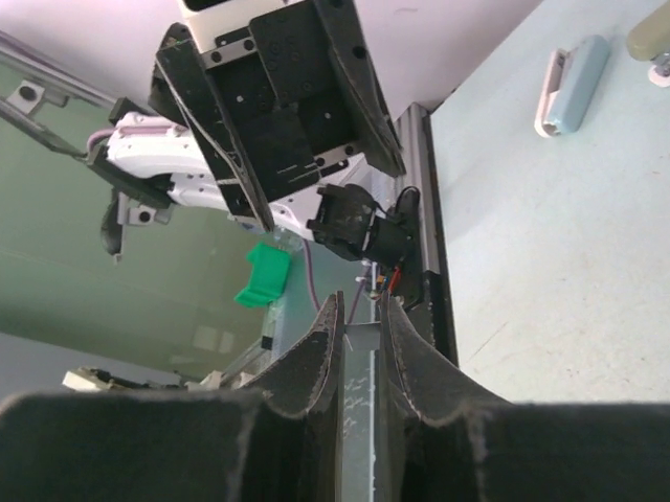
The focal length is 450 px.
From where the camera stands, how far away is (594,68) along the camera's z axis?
44.0 centimetres

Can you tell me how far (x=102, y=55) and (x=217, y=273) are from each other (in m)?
1.072

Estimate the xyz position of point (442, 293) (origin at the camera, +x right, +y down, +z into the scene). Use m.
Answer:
(0.137, 0.054, 0.567)

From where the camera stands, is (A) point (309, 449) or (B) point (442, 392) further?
(B) point (442, 392)

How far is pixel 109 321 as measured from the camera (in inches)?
69.37

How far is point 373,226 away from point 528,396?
11.95 inches

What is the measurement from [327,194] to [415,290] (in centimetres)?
17.0

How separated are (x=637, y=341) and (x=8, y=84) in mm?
1008

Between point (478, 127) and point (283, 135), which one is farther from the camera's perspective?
point (478, 127)

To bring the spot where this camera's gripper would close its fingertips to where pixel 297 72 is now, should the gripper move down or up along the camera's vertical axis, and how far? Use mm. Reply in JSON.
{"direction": "up", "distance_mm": 121}

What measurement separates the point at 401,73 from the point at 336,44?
22.17 inches

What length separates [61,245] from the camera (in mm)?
1593

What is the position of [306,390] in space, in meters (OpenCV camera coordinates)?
(-0.005, 0.023, 0.074)

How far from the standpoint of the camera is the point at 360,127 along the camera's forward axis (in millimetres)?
258

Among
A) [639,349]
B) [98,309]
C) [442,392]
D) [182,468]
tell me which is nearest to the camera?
[182,468]

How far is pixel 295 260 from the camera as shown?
1.051 m

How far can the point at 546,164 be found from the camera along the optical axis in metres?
0.470

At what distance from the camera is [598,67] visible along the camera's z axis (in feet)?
1.450

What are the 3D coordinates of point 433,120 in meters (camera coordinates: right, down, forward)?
(0.162, -0.212, 0.725)

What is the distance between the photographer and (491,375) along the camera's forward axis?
17.25 inches

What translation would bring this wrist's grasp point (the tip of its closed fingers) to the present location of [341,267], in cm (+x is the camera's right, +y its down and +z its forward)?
(0.4, 1.3, 67.8)

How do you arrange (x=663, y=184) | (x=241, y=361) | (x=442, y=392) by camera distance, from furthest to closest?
(x=241, y=361), (x=663, y=184), (x=442, y=392)

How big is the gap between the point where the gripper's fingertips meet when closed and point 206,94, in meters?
0.162

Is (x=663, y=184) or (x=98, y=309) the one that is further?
(x=98, y=309)

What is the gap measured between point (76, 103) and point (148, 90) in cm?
15.6

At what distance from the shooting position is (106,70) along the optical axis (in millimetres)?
807

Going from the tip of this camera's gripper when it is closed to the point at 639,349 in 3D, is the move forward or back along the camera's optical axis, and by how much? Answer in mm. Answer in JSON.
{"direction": "forward", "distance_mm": 172}
